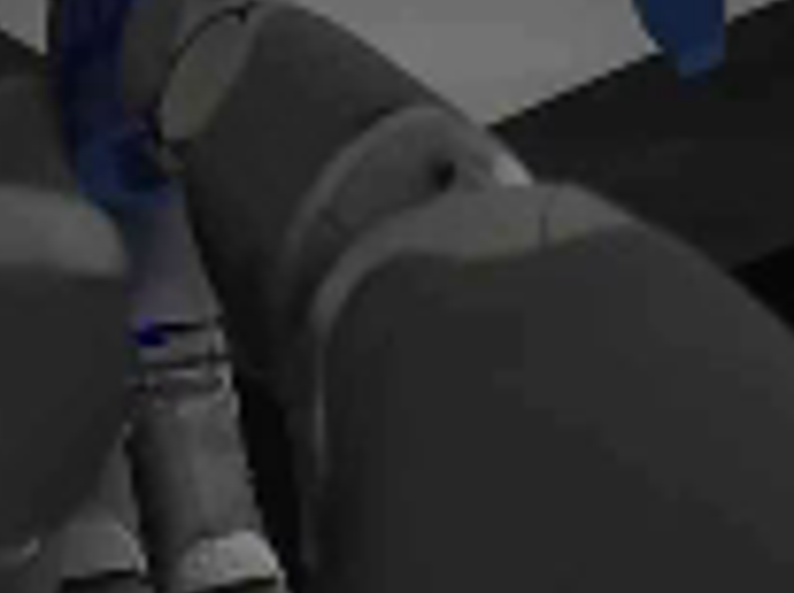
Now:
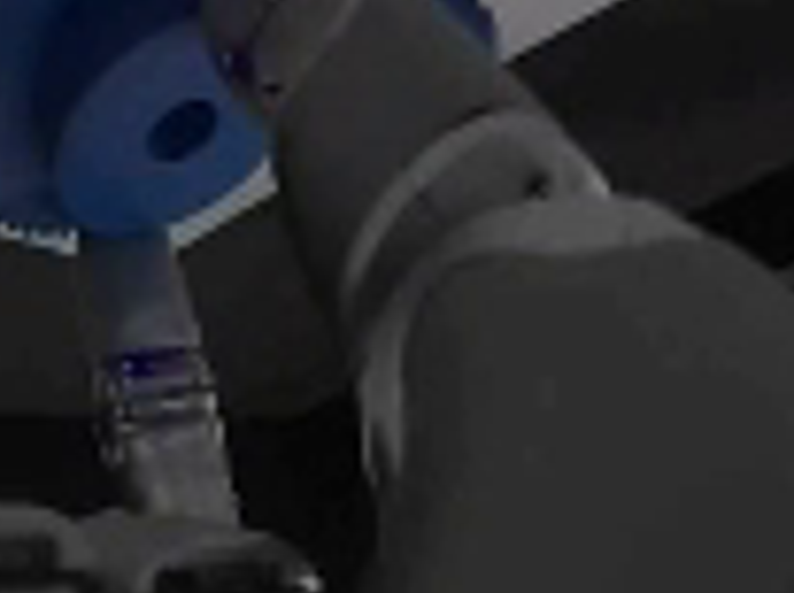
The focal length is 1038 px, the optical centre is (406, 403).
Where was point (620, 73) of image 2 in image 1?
out of view
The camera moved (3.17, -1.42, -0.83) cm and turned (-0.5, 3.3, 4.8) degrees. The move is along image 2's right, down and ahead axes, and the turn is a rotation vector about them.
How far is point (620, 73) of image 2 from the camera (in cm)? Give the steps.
Same point in image 1: out of view, so can't triangulate
Depth by eye: about 33.8 cm
